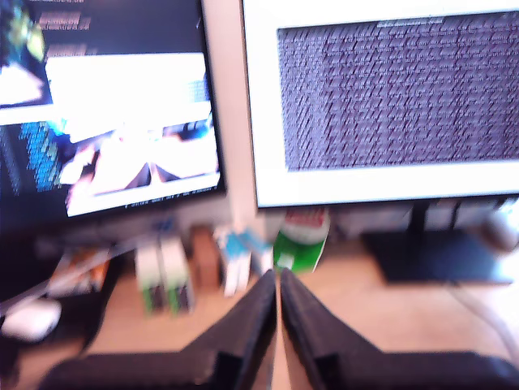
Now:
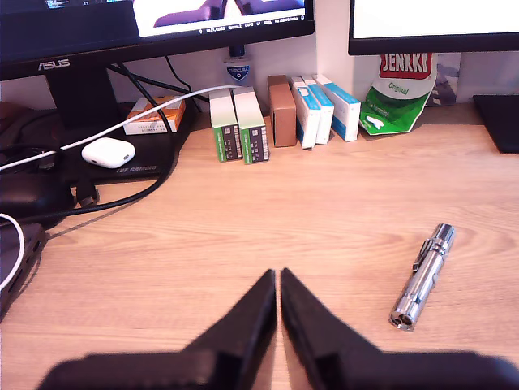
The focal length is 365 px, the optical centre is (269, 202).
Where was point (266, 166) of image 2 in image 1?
[192, 318]
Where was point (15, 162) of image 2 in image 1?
out of view
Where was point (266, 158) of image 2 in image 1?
[191, 311]
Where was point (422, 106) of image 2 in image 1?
[321, 248]
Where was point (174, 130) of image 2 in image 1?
[100, 289]
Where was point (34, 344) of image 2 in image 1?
out of view
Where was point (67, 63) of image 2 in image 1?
out of view
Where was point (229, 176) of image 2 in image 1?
[157, 335]
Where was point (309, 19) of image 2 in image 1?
[221, 186]
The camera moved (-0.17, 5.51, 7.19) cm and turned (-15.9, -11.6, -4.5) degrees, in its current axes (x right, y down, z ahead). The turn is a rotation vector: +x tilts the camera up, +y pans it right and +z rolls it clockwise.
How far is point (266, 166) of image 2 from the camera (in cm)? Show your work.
Match in image 1: (192, 318)
Lens distortion: small
With the camera's turn undone = (192, 318) rotated by (15.9, 11.6, 4.5) degrees = (265, 208)
Disparity in y = 208 - 166 = 42 px
Pixels from centre = 208 - 202 = 6 px
Depth = (focal length * move down - pixels from centre * move ahead) / disparity = (365 * 5.51 - 6 * 7.19) / 42 = (2011.15 - 43.14) / 42 = 1968.01 / 42 = 46.9 cm
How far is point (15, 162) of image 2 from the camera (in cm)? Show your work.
Match in image 1: out of view, so can't triangulate
Depth ≈ 44.2 cm
